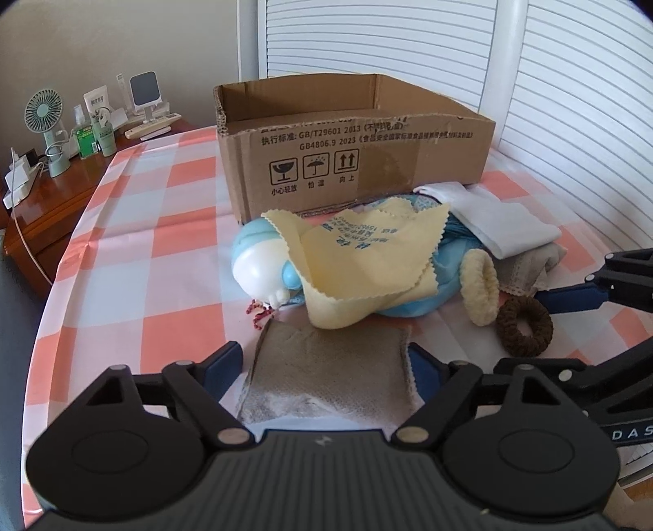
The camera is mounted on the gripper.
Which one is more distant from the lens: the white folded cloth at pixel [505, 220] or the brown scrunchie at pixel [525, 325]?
The white folded cloth lies farther out.

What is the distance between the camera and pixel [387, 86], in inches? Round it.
I'd say 15in.

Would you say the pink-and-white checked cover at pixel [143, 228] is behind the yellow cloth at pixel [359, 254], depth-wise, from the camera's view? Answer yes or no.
yes

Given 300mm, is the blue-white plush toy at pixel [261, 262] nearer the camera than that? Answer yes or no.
yes

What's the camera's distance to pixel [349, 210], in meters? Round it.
The camera is 0.21m from pixel [349, 210].

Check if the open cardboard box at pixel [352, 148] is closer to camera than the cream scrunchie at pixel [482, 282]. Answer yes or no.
no

